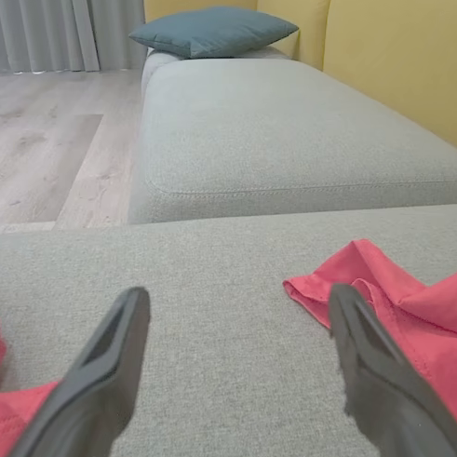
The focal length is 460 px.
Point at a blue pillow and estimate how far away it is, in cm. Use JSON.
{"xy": [208, 31], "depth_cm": 161.4}
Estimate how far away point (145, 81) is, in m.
1.649
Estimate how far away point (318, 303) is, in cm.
32.5
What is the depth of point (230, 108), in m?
0.891
